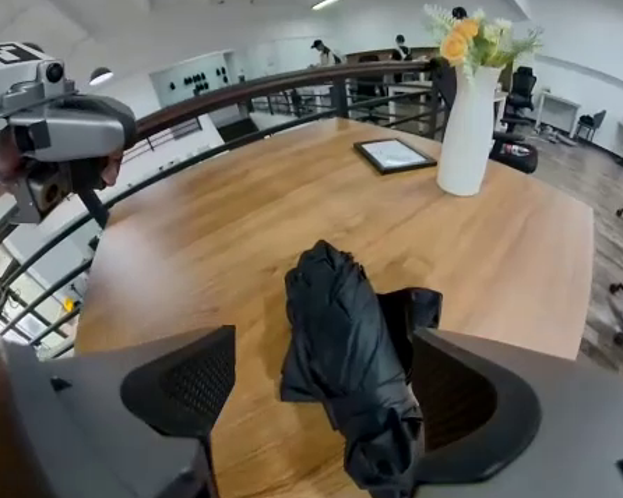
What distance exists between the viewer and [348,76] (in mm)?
883

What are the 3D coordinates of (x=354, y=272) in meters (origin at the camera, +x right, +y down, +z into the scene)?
(0.040, 0.023, 0.196)

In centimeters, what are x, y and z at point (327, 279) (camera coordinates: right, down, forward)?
(1.4, 2.8, 18.9)

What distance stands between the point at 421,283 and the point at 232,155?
74.3 centimetres

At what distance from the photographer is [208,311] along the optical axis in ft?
0.903

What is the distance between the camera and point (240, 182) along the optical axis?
0.534 m

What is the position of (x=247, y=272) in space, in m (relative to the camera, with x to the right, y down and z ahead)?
(-0.094, 0.036, 0.313)

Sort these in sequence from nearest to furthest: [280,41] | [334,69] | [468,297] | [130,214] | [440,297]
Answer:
[440,297]
[468,297]
[130,214]
[334,69]
[280,41]

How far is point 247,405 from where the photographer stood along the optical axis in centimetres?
19.0

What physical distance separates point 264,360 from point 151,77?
25.449ft

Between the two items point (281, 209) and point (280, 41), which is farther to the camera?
point (280, 41)

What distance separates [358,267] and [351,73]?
3.815ft

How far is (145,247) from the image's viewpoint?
407 mm

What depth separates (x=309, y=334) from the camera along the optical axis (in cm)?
17.8

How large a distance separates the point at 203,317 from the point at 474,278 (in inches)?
14.30

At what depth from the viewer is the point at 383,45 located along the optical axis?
155.93 inches

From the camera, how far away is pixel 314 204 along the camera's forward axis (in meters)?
0.406

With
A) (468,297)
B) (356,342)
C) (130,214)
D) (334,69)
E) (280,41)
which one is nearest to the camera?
(356,342)

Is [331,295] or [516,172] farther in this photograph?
[516,172]

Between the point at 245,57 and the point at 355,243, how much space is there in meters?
7.430

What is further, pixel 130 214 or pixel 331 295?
pixel 130 214

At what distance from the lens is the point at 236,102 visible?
2.448 ft

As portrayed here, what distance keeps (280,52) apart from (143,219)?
22.994ft
